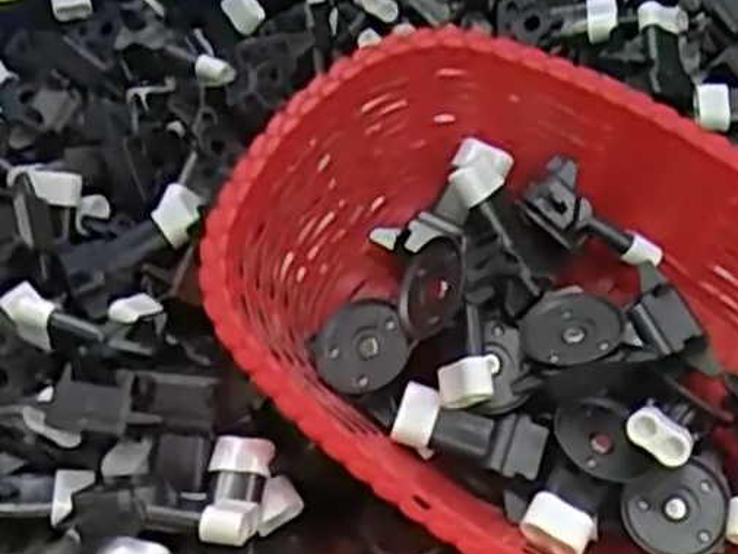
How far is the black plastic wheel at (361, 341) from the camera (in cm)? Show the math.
Opposite edges: (310, 347), (411, 347)
True span ≈ 4.2 cm
Span in pixels = 411 - 310 = 101 px
Focal length ≈ 1020 px
Depth = focal length · true span / span in pixels = 1020 · 4.2 / 101 = 42.4 cm
